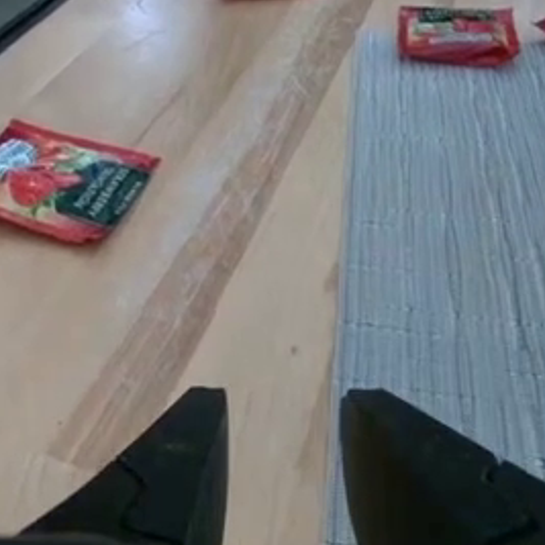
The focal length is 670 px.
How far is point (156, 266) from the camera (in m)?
0.26
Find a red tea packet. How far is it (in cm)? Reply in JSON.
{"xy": [56, 182], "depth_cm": 27.9}
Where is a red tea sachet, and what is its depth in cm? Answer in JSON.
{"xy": [446, 33], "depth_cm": 36.9}
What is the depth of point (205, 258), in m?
0.26
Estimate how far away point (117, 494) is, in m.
0.07
